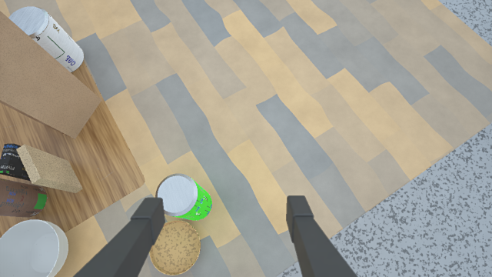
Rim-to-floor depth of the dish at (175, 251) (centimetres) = 0.9
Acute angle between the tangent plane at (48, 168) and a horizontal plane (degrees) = 90
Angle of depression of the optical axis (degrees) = 71
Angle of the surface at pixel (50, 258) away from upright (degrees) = 90
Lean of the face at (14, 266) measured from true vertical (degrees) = 31
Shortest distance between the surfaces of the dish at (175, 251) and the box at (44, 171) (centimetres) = 15.7
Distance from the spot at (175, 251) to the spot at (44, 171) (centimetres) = 22.9
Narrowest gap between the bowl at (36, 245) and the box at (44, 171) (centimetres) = 4.9
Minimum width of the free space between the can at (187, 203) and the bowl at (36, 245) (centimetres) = 17.2
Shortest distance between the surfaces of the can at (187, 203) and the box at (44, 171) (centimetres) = 17.8
